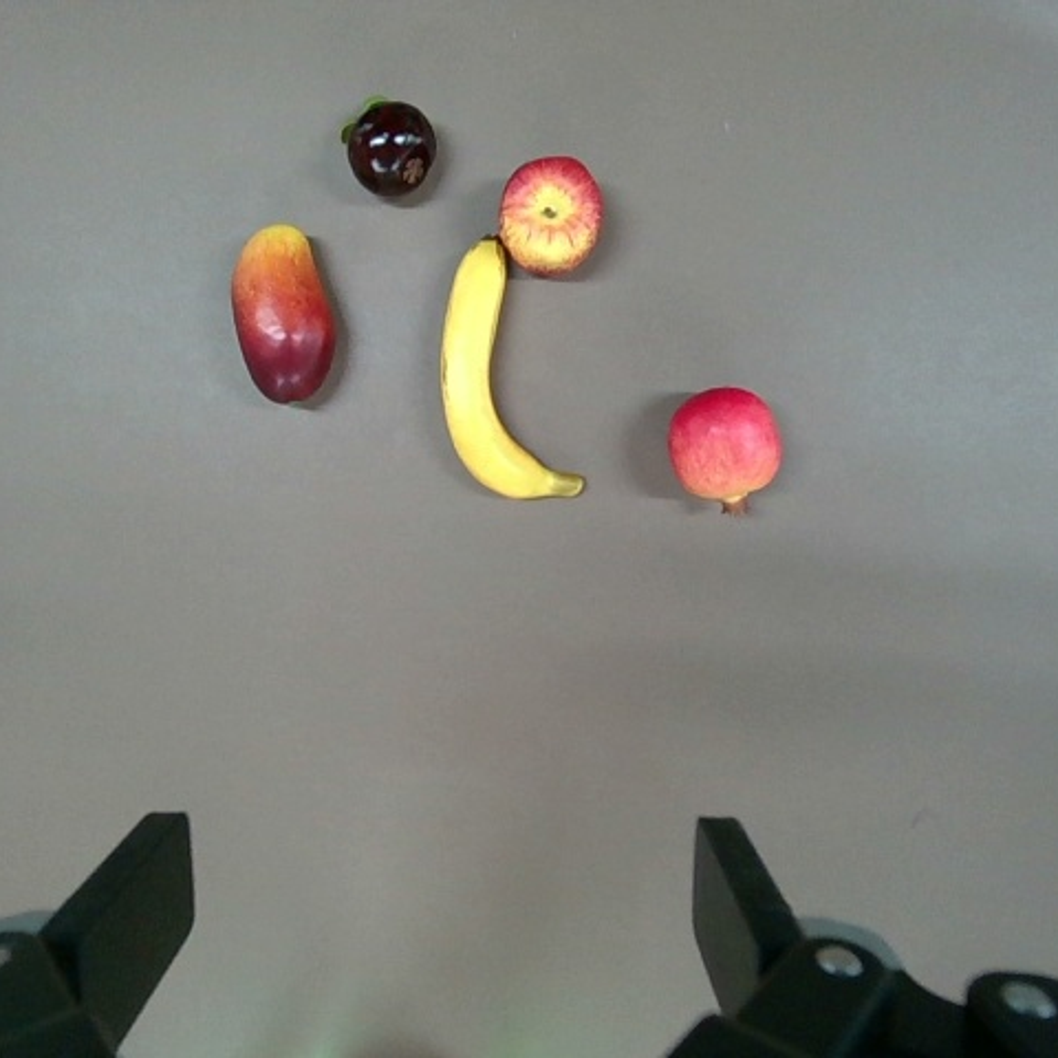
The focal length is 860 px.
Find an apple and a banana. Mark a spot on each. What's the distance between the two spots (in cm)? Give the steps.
Apple: pixel (549, 203), depth: about 55.4 cm
Banana: pixel (501, 463), depth: about 60.6 cm
Gap across the image: about 16.8 cm
Depth gap = 60.6 - 55.4 = 5.2 cm
Straight-line distance = sqrt(gap across the image^2 + depth gap^2) = sqrt(16.8^2 + 5.2^2) = 17.6 cm
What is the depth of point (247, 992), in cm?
71.0
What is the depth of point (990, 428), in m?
0.624
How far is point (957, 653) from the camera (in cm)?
64.8
